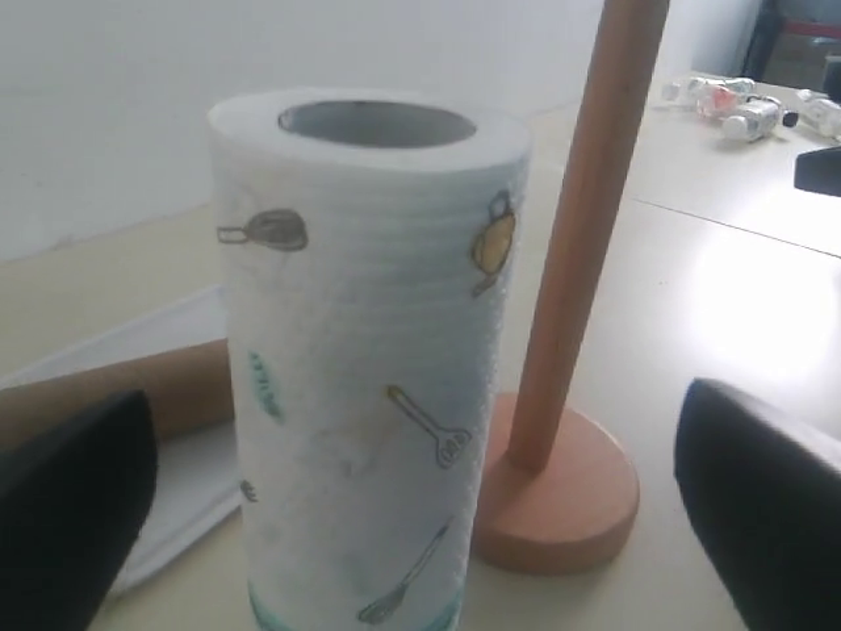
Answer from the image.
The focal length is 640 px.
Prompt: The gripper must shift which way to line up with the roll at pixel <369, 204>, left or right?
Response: Confirmed: left.

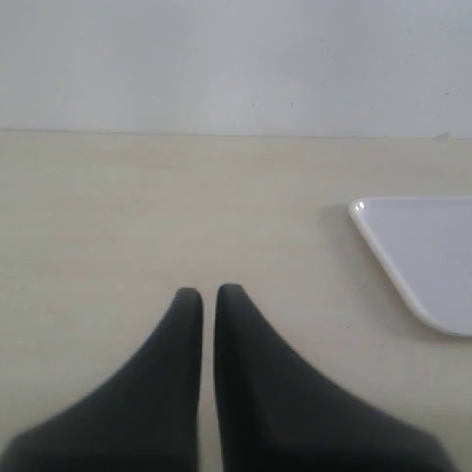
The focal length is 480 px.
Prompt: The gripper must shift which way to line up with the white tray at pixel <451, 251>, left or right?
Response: Confirmed: right.

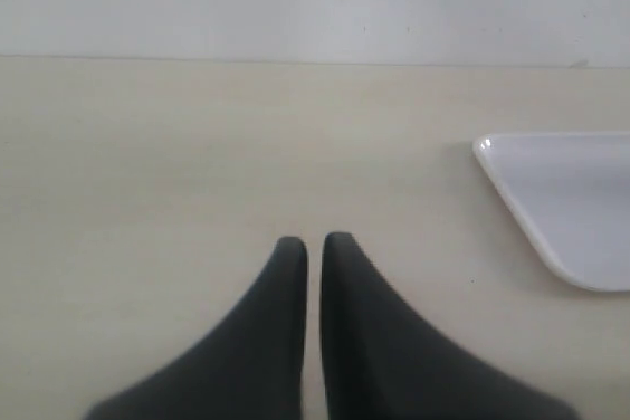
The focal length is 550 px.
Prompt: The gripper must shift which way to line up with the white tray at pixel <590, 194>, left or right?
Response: Confirmed: right.

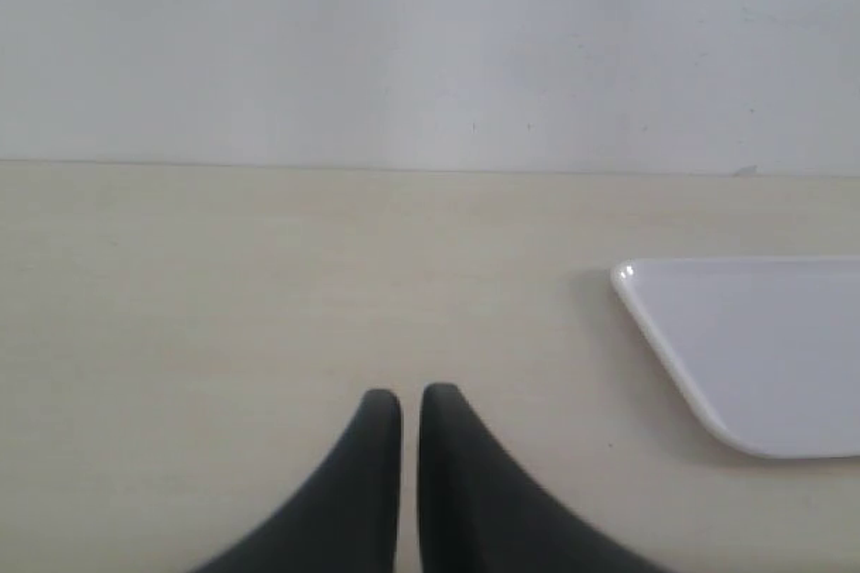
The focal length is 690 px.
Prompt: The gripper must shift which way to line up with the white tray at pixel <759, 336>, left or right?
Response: Confirmed: right.

